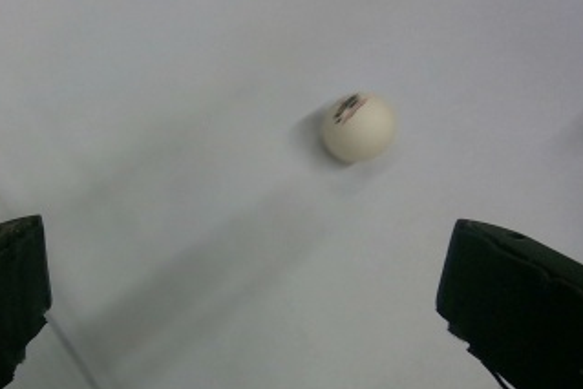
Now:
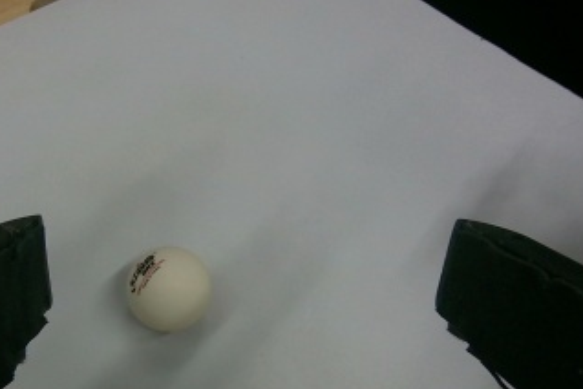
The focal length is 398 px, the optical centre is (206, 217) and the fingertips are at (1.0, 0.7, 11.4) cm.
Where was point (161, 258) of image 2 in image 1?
[365, 97]
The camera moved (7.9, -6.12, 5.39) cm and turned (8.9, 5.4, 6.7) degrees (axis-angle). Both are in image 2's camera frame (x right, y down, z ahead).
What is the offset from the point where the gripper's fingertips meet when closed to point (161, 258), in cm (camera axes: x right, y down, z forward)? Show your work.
Same point in image 1: (365, 97)
Lens distortion: small
Corrected for the turn = (365, 97) rotated by (-8.9, -5.4, -6.7) degrees = (308, 150)
Disparity in x = 308 - 161 = 147 px
Pixels from centre = 308 - 206 = 102 px
Depth = (focal length · move right - pixels from centre · move ahead) / disparity = (398 · 7.9 - 102 · 5.39) / 147 = (3144.2 - 549.78) / 147 = 2594.42 / 147 = 17.6 cm
Right of the camera = (x - centre x) · depth / focal length = (161 - 206) · 17.6 / 398 = -2.0 cm
Down from the camera = (y - centre y) · depth / focal length = (258 - 217) · 17.6 / 398 = 1.8 cm
Offset = (right, down, depth) - fingertips = (-2.0, 1.8, 17.6) - (1.0, 0.7, 11.4) = (-3.0, 1.1, 6.2) cm
Between the fingers? no
